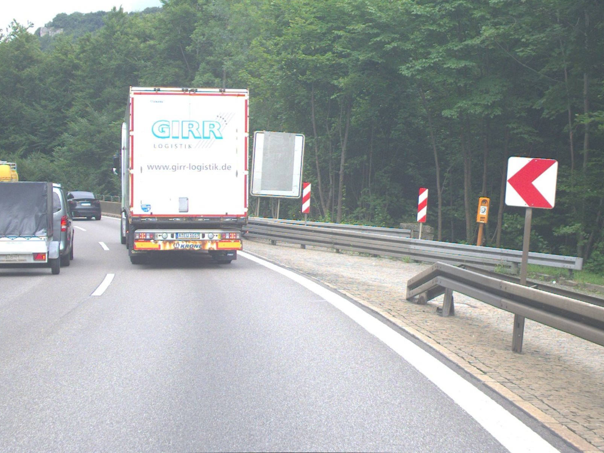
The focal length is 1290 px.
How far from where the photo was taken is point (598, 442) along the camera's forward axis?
819cm

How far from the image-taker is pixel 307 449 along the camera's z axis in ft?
26.0

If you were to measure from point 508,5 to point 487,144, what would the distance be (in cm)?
961

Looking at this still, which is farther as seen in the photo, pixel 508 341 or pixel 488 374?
pixel 508 341

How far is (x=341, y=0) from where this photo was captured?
50.0 m

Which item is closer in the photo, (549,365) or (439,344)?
(549,365)

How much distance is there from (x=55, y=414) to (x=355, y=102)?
44.7 metres

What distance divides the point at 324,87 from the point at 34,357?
4719cm

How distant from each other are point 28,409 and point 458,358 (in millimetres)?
4917

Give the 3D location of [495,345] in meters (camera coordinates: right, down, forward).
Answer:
(2.06, 1.26, 13.81)

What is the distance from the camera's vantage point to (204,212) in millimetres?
26960

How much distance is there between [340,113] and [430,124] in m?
4.10

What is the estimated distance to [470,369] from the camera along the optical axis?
11717 millimetres

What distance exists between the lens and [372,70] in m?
55.3

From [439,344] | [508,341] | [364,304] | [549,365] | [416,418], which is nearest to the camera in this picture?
[416,418]

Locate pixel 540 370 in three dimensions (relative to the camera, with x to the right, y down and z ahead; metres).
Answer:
(2.19, 1.32, 11.95)

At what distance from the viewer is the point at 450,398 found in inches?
394

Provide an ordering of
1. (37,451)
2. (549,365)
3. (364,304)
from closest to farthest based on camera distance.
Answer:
1. (37,451)
2. (549,365)
3. (364,304)

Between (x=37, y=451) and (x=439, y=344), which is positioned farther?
(x=439, y=344)

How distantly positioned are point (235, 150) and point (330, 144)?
93.6 ft

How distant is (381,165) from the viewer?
218 ft

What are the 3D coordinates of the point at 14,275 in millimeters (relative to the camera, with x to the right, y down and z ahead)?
(-5379, 913, 24129)

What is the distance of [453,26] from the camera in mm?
45780
